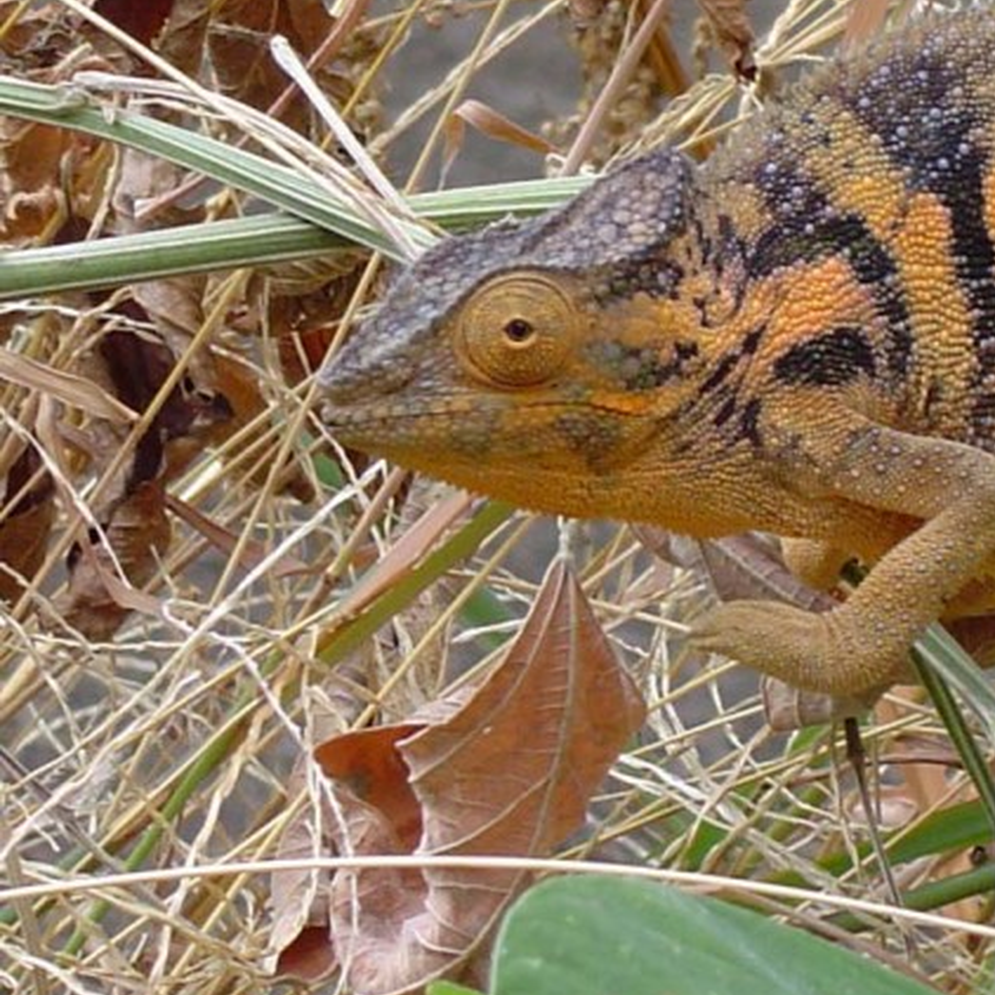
(1) Compute the depth of the curled dry leaf at (472, 793) in camera coordinates. Tell me briefly.
Solution: Its depth is about 42.9cm.
